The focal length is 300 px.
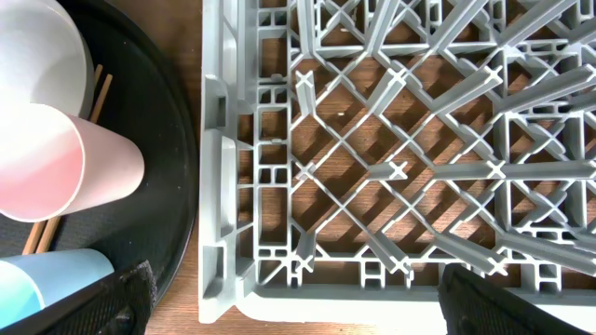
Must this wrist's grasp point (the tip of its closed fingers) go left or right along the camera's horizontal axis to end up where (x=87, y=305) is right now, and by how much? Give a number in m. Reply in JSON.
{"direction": "left", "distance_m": 0.046}

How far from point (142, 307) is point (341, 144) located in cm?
19.2

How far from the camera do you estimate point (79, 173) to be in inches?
10.26

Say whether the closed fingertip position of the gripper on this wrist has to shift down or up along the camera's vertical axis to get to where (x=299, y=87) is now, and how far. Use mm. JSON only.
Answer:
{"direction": "up", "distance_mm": 82}

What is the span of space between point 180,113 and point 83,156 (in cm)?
9.9

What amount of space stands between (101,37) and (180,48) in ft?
0.258

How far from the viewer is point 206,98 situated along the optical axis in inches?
6.93

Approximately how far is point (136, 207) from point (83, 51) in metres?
0.145

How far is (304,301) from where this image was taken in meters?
0.235

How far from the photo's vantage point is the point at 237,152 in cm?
21.7

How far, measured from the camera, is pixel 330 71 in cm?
25.1

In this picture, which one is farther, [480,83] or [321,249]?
[321,249]

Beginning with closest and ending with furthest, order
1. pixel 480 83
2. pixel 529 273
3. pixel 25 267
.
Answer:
1. pixel 480 83
2. pixel 25 267
3. pixel 529 273

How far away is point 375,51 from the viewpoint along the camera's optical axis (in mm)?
253

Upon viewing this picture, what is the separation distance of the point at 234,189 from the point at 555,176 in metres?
0.205

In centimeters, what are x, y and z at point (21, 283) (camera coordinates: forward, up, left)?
(24.3, -9.5, 22.2)

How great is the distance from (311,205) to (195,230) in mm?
109

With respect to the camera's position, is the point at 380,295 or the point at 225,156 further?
the point at 380,295

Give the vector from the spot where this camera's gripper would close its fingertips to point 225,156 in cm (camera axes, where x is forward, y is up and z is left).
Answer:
(9.4, 4.1, 4.3)

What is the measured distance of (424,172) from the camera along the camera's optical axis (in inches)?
10.30

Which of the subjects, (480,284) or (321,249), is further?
(321,249)

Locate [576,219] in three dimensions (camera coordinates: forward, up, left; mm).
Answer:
(239, -42, -225)

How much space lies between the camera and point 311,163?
0.256 metres

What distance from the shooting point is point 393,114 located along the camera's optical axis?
10.47 inches

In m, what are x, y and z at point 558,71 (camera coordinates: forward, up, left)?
(0.248, 0.079, -0.218)

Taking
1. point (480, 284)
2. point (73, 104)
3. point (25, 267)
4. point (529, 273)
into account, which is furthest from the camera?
point (73, 104)

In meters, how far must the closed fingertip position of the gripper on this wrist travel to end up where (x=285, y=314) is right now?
0.163
